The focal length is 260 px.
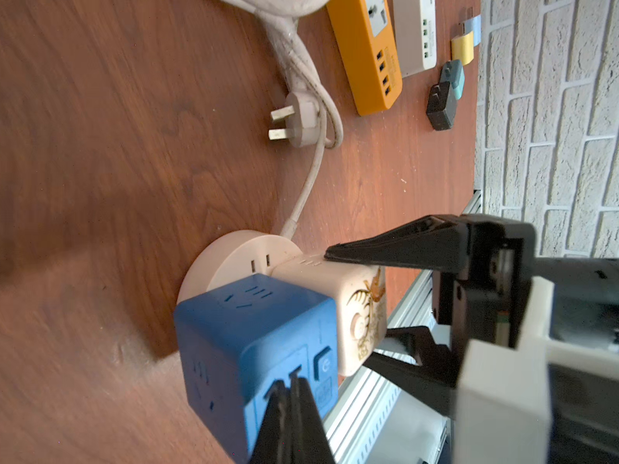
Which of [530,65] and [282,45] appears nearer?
[282,45]

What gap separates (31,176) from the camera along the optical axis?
0.105m

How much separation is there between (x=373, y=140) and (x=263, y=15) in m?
0.179

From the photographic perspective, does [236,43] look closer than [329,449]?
No

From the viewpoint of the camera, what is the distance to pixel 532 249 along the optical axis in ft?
0.455

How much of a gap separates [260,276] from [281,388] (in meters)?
0.081

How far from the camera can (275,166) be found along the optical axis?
204mm

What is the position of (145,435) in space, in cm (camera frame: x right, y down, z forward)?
(-10.1, 11.7, 15.2)

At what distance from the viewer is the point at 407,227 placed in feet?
0.561

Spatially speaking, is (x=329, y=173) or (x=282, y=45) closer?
(x=282, y=45)

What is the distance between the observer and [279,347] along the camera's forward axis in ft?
0.340

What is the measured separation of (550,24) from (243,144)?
2.586 feet

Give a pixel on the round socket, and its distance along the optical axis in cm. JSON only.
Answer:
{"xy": [236, 257], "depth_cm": 15.4}

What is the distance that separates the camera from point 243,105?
17.7 centimetres

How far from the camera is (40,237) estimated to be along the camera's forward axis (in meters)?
0.109

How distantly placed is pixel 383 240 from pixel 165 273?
0.135 meters

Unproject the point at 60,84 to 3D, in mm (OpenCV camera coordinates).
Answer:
(-110, -61, 109)

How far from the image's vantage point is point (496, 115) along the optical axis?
27.94 inches
